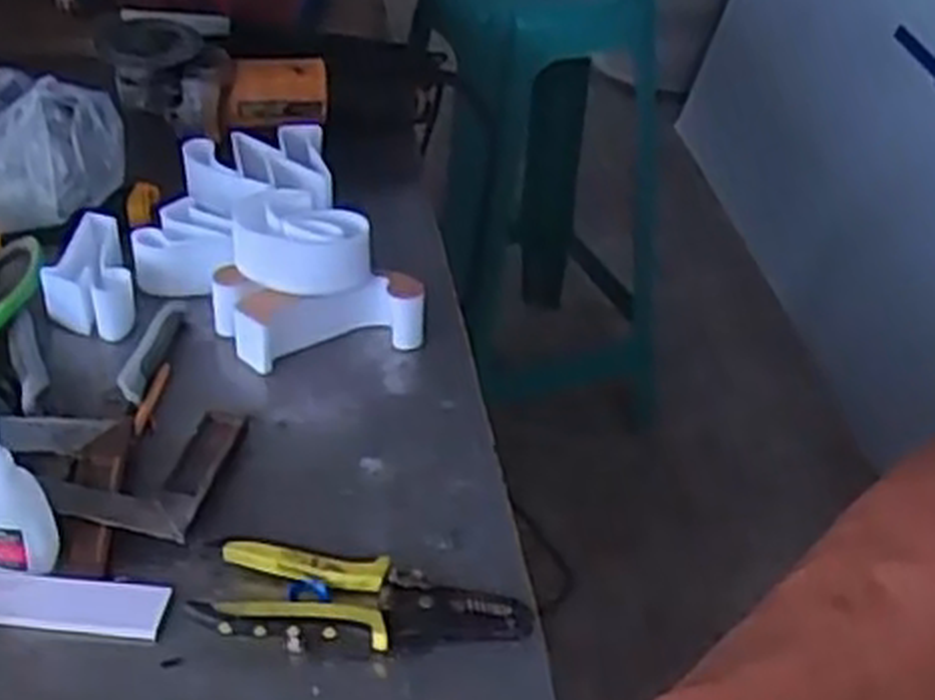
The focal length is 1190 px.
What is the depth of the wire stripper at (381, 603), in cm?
61.8
